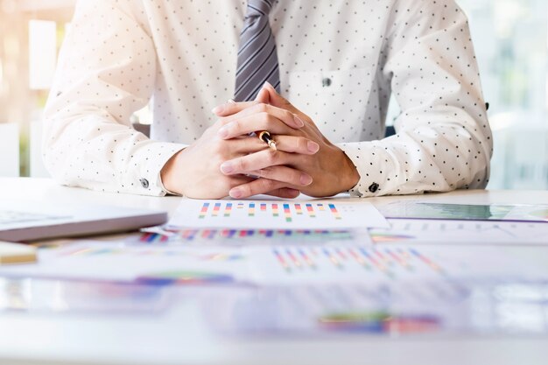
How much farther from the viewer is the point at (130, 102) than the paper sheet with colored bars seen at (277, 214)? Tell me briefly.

0.61 m, approximately.

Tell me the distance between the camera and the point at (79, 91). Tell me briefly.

1.99 m from the camera.

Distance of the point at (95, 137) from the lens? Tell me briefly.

1.84 m from the camera.

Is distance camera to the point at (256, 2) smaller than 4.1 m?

yes

